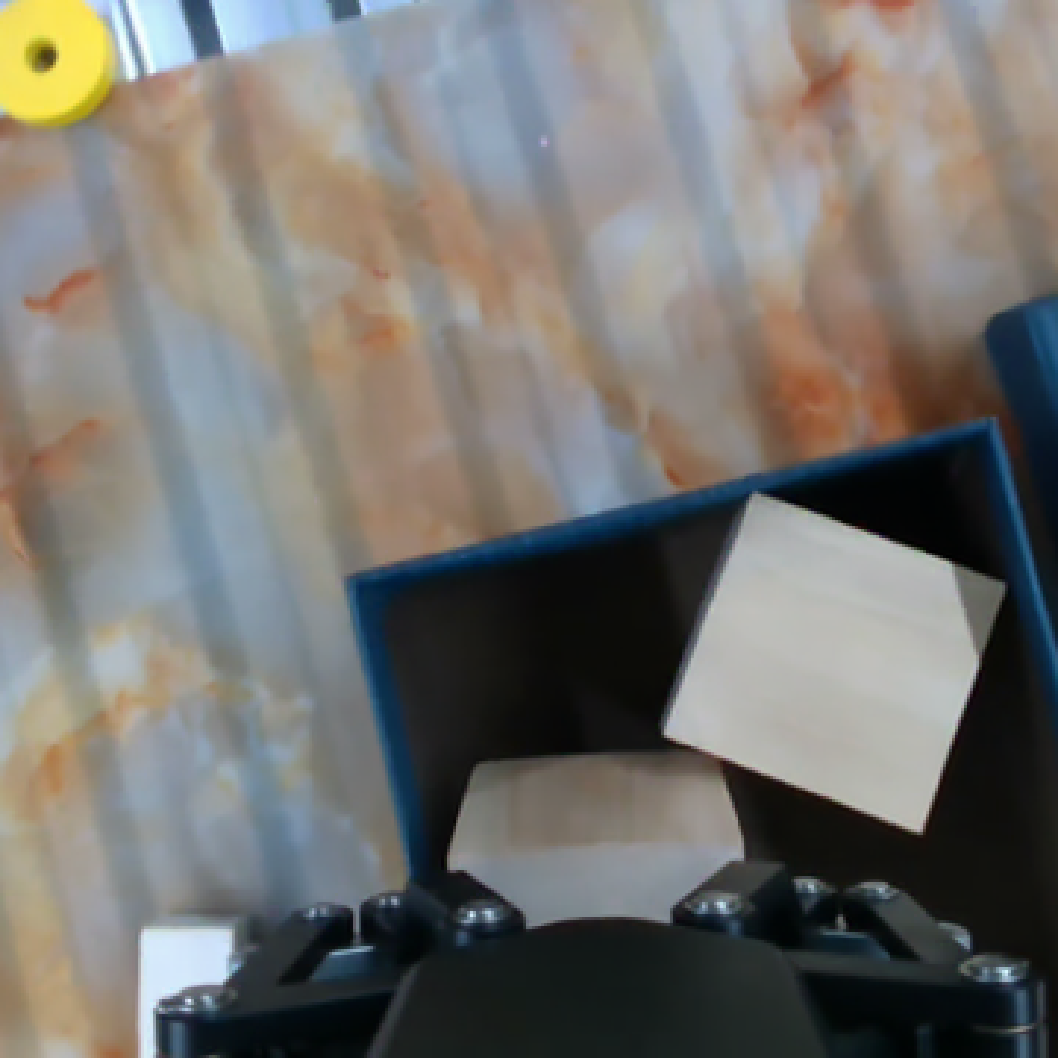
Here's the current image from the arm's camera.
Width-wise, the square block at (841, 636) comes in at 6.0cm.
